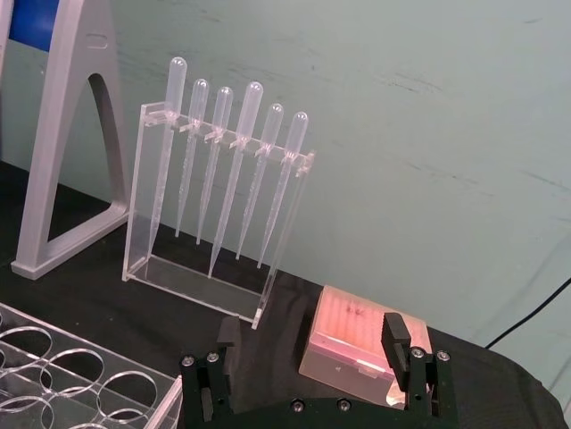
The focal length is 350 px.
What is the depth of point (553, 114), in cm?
58.3
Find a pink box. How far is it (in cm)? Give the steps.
Location: (358, 334)
Edge pixels: (348, 391), (377, 303)
Apparent size = √((377 - 348)² + (391 - 303)²) = 93 px
True size ≈ 9.1 cm
Distance = focal length · true size / apparent size = 350 · 9.1 / 93 = 34.2 cm
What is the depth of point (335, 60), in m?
0.630
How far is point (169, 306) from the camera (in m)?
0.360
